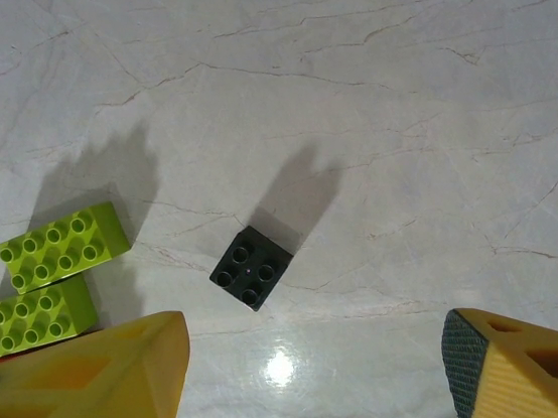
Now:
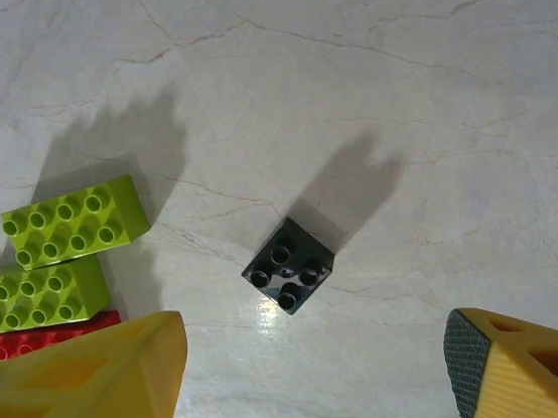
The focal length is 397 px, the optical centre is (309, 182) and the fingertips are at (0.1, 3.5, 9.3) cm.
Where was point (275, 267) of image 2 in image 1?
[238, 267]
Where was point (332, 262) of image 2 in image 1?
[290, 261]
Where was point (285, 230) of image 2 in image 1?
[246, 235]
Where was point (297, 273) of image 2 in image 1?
[256, 270]
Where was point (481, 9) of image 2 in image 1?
[388, 35]
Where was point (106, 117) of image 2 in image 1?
[89, 153]
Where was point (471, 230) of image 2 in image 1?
[409, 221]
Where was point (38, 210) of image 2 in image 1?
[31, 236]
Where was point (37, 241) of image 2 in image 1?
[30, 266]
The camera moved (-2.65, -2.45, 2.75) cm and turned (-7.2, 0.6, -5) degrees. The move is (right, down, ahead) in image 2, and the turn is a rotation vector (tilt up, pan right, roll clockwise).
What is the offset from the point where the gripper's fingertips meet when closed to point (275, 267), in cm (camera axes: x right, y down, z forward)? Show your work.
In image 1: (238, 267)
Lens distortion: small
Without the rotation = (238, 267) rotated by (7.2, -0.6, 5) degrees = (230, 210)
Disparity in y = 210 - 267 = -57 px
Pixels from centre = 210 - 182 = 28 px
Depth = (focal length * move down - pixels from centre * move ahead) / disparity = (397 * (-2.45) - 28 * 2.75) / (-57) = (-972.65 - 77) / (-57) = -1049.65 / (-57) = 18.4 cm
Right of the camera = (x - centre x) * depth / focal length = (275 - 309) * 18.4 / 397 = -1.6 cm
Down from the camera = (y - centre y) * depth / focal length = (267 - 182) * 18.4 / 397 = 3.9 cm
From the fingertips = (right, down, depth) - fingertips = (-1.6, 3.9, 18.4) - (0.1, 3.5, 9.3) = (-1.7, 0.4, 9.1) cm
Would closing now pinch that exact spot? no
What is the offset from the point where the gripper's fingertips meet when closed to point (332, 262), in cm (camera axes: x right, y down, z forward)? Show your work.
In image 1: (290, 261)
Lens distortion: small
Without the rotation = (290, 261) rotated by (7.2, -0.6, 5) degrees = (282, 208)
Disparity in y = 208 - 262 = -54 px
Pixels from centre = 208 - 182 = 26 px
Depth = (focal length * move down - pixels from centre * move ahead) / disparity = (397 * (-2.45) - 26 * 2.75) / (-54) = (-972.65 - 71.5) / (-54) = -1044.15 / (-54) = 19.3 cm
Right of the camera = (x - centre x) * depth / focal length = (332 - 309) * 19.3 / 397 = 1.1 cm
Down from the camera = (y - centre y) * depth / focal length = (262 - 182) * 19.3 / 397 = 3.9 cm
From the fingertips = (right, down, depth) - fingertips = (1.1, 3.9, 19.3) - (0.1, 3.5, 9.3) = (1.0, 0.4, 10.0) cm
Would closing now pinch that exact spot? no
